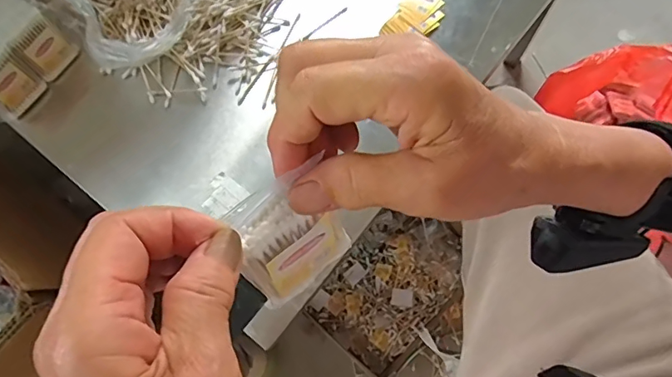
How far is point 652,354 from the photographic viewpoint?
0.41m

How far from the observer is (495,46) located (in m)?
0.59

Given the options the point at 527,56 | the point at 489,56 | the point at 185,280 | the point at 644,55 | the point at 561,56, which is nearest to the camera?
the point at 185,280

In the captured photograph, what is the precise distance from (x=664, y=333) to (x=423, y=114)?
359 mm

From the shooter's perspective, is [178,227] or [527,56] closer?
[178,227]

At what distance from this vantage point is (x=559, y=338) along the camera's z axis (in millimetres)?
424

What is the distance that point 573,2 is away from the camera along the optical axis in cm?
111.3

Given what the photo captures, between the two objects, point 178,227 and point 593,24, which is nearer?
point 178,227

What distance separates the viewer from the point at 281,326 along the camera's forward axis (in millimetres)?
497

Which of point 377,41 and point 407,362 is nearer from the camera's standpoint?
point 377,41

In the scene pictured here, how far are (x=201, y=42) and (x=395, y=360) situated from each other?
2.105 feet

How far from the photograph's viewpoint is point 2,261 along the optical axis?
0.57 meters

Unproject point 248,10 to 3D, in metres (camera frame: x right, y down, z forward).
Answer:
(-0.106, -0.215, 0.596)

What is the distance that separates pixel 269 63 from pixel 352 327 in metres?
0.53

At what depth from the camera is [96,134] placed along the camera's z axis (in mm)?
563

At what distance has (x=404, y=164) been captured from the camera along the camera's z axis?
0.19 m

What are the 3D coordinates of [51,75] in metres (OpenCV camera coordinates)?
(-0.336, -0.133, 0.584)

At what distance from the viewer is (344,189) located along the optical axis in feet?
0.66

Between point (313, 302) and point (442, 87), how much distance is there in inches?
30.54

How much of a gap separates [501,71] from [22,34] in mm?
909

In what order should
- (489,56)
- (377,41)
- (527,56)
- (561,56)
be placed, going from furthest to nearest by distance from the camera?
(561,56) > (527,56) > (489,56) > (377,41)

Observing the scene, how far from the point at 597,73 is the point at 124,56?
811mm

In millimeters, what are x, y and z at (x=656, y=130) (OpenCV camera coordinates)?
(160, -29, 247)
